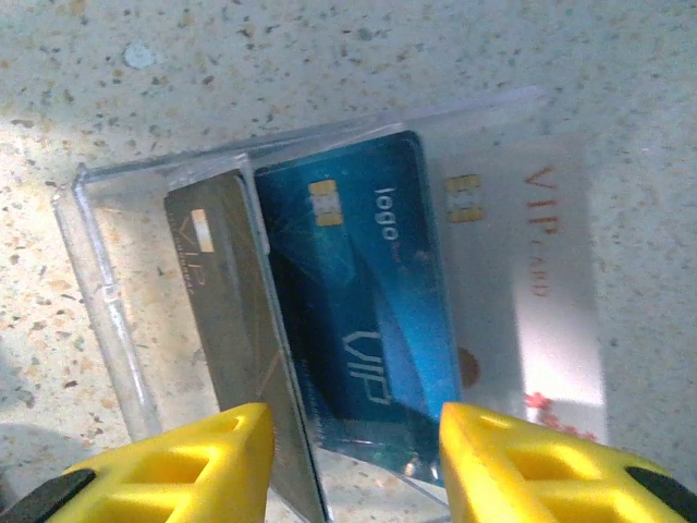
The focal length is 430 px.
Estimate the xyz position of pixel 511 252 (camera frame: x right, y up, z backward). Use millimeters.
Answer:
(38, 3, -101)

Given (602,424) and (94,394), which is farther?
(94,394)

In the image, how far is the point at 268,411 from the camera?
8.8 centimetres

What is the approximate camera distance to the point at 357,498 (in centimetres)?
16.6

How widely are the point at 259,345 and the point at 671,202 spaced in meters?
0.200

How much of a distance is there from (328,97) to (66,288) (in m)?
0.101

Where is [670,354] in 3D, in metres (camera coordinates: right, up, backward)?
(0.158, -0.044, -0.209)

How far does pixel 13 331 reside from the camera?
0.124m

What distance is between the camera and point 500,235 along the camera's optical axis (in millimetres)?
101

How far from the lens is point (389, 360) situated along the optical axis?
102mm

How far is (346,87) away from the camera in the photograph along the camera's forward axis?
14.3 centimetres

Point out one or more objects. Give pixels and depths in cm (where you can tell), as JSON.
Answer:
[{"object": "blue card", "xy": [358, 304], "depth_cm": 10.3}, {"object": "clear plastic box", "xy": [104, 295]}, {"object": "white card", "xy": [533, 271], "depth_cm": 10.0}, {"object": "dark grey card", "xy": [218, 295], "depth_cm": 10.8}]

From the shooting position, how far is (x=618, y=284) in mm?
192

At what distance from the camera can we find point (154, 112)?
0.127m

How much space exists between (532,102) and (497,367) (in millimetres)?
110

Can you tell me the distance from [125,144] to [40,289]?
5.0cm

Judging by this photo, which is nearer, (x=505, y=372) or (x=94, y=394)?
(x=505, y=372)
